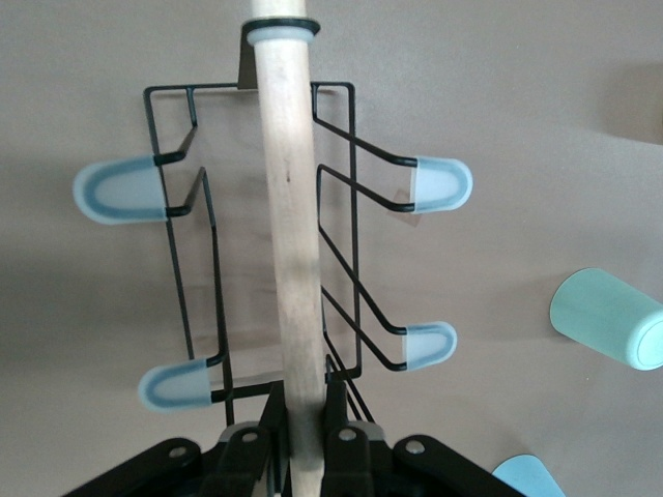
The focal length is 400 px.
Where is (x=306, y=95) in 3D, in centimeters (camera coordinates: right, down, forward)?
(-0.8, -4.3, 10.8)

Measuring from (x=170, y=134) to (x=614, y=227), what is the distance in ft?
1.346

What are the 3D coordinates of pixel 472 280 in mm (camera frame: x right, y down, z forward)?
(128, 25, 370)

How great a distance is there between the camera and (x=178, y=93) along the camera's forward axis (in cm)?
26.9

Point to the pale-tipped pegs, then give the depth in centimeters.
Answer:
(435, 185), 13.9 centimeters

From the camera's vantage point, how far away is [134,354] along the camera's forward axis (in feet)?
1.037

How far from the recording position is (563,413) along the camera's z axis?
455 mm

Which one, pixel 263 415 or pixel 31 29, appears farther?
pixel 31 29

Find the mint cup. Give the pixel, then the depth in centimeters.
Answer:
(606, 316), 35.5 centimeters

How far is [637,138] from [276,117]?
1.311 feet

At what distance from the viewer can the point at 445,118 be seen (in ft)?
1.043

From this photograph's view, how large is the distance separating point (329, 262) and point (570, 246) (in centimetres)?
23.9

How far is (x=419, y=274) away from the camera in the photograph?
35.5cm

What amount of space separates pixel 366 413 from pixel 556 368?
22.2 cm

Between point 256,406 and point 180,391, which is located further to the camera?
point 256,406

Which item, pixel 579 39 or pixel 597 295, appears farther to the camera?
pixel 597 295

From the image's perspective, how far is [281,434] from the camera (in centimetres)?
13.2

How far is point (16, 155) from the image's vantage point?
0.258 m

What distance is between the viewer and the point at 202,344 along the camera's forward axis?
32.6cm
